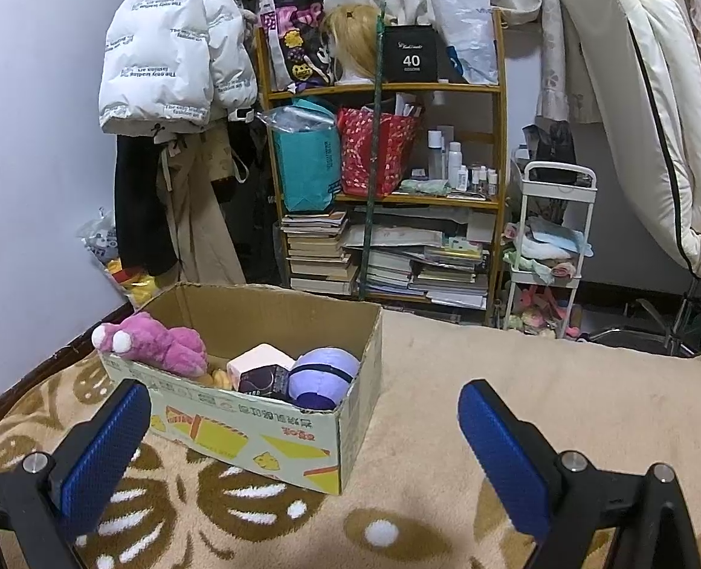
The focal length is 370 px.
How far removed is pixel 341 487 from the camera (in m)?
0.276

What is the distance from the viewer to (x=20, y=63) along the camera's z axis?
647 millimetres

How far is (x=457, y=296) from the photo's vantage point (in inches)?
45.27

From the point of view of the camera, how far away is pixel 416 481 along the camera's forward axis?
30.1 centimetres

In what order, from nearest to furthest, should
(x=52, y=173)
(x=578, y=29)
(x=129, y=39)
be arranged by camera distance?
(x=129, y=39) → (x=578, y=29) → (x=52, y=173)

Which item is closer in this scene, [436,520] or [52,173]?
[436,520]

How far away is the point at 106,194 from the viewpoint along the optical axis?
1.085 meters

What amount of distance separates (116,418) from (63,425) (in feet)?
1.408

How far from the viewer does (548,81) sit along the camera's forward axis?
2.925ft

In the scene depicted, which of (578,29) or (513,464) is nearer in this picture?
(513,464)

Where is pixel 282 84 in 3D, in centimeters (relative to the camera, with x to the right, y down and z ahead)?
(-18.7, -59.1, 97.3)

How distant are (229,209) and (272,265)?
24.9 cm

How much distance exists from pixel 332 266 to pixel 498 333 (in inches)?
29.94

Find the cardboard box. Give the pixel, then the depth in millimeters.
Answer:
[246,437], 271 millimeters

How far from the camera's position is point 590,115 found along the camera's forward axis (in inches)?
35.20

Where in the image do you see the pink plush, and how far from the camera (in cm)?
(168, 343), 30.4 cm

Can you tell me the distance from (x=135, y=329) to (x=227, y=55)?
2.803ft

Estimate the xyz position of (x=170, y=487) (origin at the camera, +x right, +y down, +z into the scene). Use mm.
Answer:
(-162, 193, 283)

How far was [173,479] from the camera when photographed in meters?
0.290
